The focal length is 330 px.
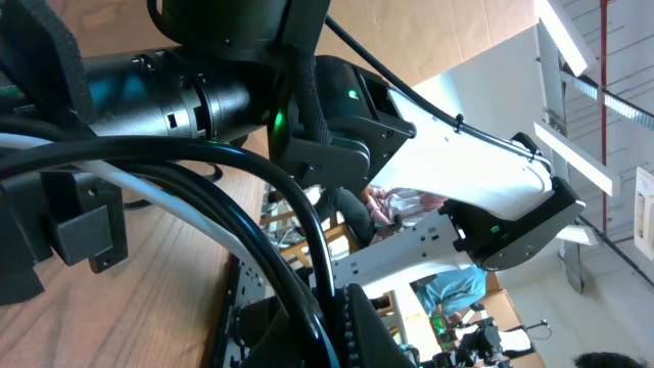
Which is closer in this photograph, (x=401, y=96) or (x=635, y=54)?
(x=401, y=96)

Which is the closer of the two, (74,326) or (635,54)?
(74,326)

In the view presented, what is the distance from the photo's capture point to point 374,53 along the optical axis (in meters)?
0.81

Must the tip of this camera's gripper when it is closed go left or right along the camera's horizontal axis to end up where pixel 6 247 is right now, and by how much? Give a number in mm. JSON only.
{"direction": "left", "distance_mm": 95}

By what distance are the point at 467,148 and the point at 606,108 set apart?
13.498ft

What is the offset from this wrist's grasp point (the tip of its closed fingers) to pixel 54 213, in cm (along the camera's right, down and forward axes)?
(-8.6, -2.5, 0.8)

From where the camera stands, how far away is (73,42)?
9.7cm

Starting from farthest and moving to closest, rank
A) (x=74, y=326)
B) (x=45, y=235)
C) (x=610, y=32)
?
(x=610, y=32)
(x=74, y=326)
(x=45, y=235)

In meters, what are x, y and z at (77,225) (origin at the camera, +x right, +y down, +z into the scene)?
(-0.083, 0.014, 0.108)

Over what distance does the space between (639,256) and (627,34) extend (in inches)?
109.14

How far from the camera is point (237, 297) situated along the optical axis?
1.666ft

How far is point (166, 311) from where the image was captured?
41.2cm

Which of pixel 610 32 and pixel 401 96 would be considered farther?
pixel 610 32

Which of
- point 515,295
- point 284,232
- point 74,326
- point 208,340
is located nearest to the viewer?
point 74,326

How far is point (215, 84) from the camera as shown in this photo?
0.17 m

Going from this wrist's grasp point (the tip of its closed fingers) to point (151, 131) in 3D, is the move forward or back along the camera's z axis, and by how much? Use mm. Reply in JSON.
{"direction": "forward", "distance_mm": 50}

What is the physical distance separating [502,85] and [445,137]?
3.93 metres

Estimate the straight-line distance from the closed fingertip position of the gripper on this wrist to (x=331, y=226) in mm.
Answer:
1912

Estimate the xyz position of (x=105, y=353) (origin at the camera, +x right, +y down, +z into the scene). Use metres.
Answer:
(-0.221, 0.167, 0.325)

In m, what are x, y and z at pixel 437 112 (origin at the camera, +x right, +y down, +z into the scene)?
(0.082, -0.054, 0.252)

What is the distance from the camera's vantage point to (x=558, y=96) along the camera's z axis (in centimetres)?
341.7

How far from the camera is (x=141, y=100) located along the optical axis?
14.1cm

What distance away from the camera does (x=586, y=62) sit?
274.1cm

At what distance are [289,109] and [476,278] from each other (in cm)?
293.6

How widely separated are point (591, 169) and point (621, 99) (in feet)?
2.42

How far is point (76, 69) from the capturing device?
101 millimetres

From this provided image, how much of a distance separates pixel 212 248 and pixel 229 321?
0.415 ft
